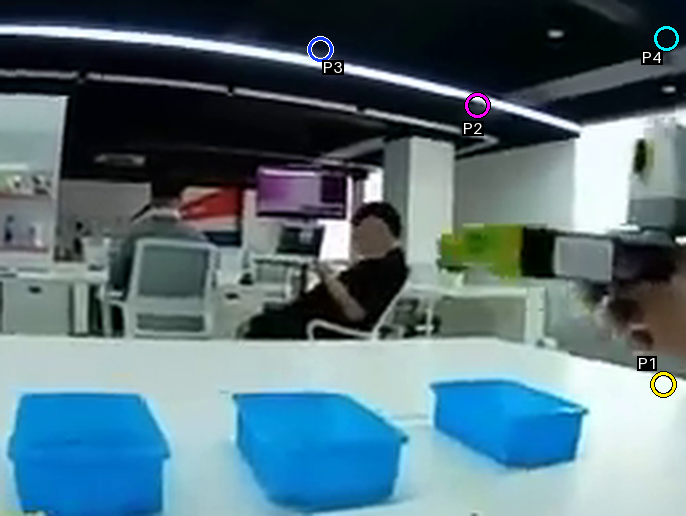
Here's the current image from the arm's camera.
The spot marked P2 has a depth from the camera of 472cm.
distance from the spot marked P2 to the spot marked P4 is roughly 189cm
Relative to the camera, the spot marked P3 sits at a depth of 392cm.
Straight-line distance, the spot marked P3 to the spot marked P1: 355cm.
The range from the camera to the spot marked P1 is 93cm.
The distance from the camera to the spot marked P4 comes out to 314cm.
